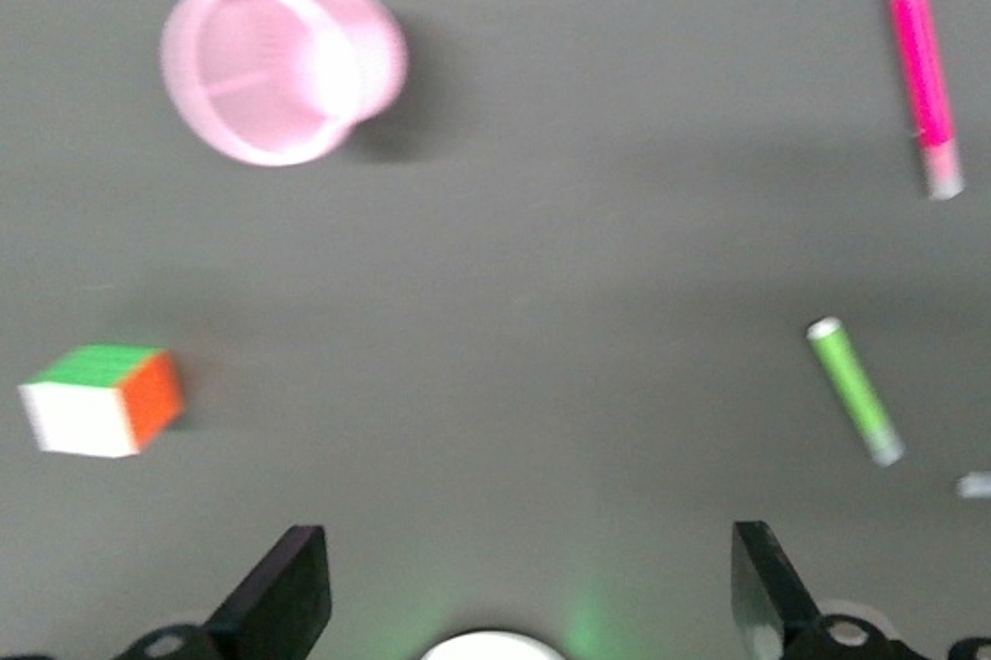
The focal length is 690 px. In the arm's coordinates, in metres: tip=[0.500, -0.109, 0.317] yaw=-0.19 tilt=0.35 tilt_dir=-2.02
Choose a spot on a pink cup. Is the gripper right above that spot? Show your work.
Pink cup: at (284, 70)
Where the gripper would land: (602, 200)
Offset right in the image ≈ -0.193 m
Offset up in the image ≈ 0.088 m
Image right, in the arm's axes = (cos(yaw), sin(yaw)) = (cos(-0.19), sin(-0.19)) = (0.982, -0.189)
Image up, in the arm's axes = (-sin(yaw), cos(yaw)) = (0.189, 0.982)
Move = offset right * image right + offset up * image up = -0.193 * (0.982, -0.189) + 0.088 * (0.189, 0.982) = (-0.173, 0.123) m
Goal = tip + move = (0.500, -0.109) + (-0.173, 0.123) = (0.327, 0.014) m
Distance to move = sqrt((-0.173)^2 + 0.123^2) = 0.212 m
Lined up (within 0.02 m)? 0.212 >= 0.02, so no
